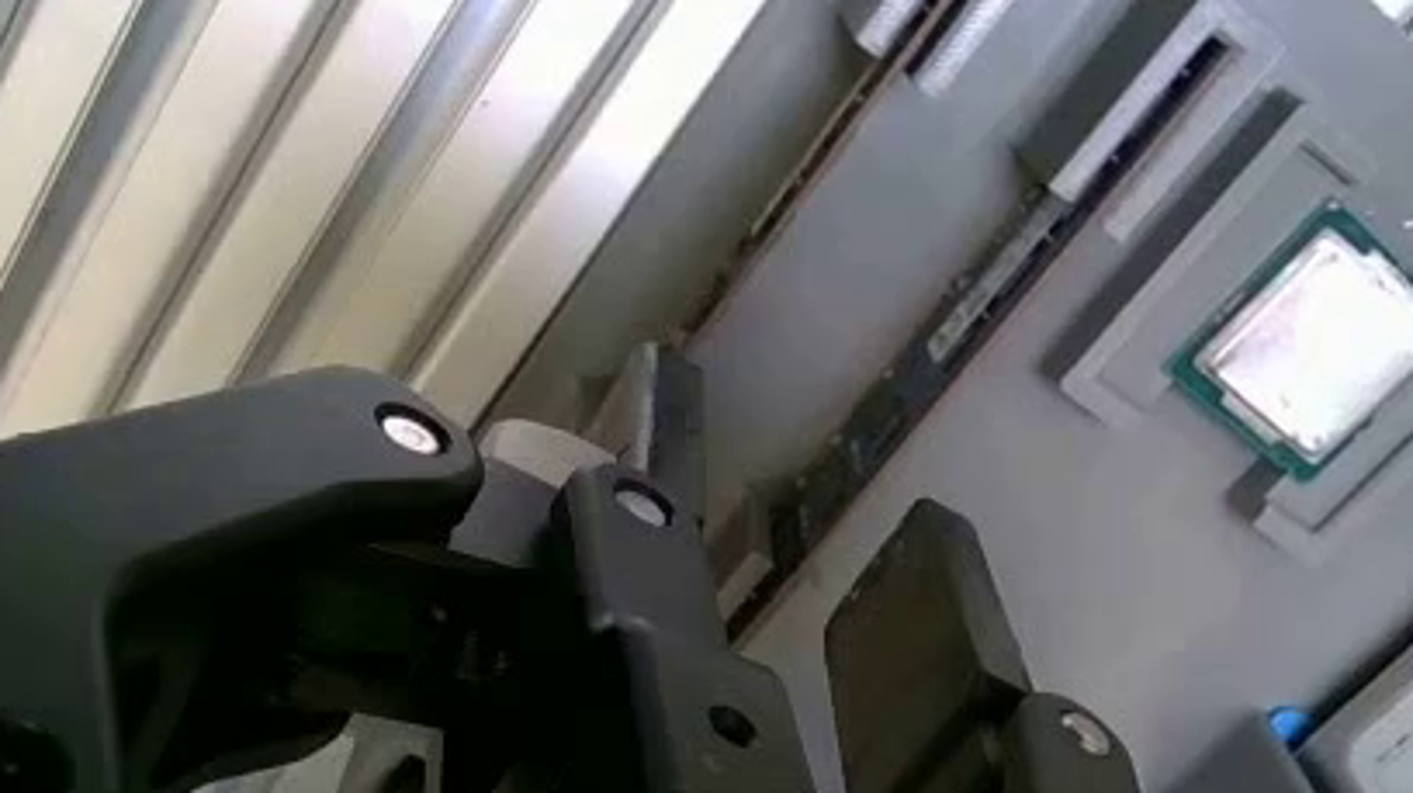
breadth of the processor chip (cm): 3.5
